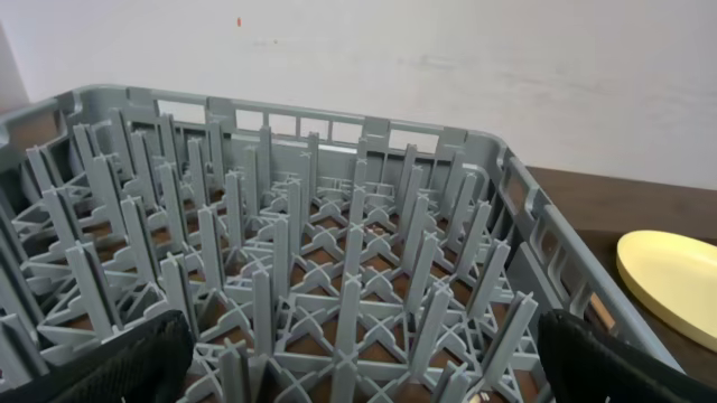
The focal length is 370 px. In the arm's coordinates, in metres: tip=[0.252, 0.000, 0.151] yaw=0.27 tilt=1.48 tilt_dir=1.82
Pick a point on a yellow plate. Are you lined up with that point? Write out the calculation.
Yellow plate: at (672, 281)
Spot straight below the gripper: below the picture
Offset right in the picture ~ 0.359 m
Offset up in the picture ~ 0.220 m
Picture right, in the arm's axes = (cos(yaw), sin(yaw)) = (cos(0.27), sin(0.27)) = (0.964, 0.267)
Picture up, in the arm's axes = (-sin(yaw), cos(yaw)) = (-0.267, 0.964)
Move = offset right * picture right + offset up * picture up = 0.359 * (0.964, 0.267) + 0.220 * (-0.267, 0.964) = (0.287, 0.308) m
Target = tip + move = (0.252, 0.000) + (0.287, 0.308) = (0.539, 0.308) m
Distance to move = sqrt(0.287**2 + 0.308**2) = 0.421 m
Lined up (within 0.02 m)? 0.421 >= 0.02, so no
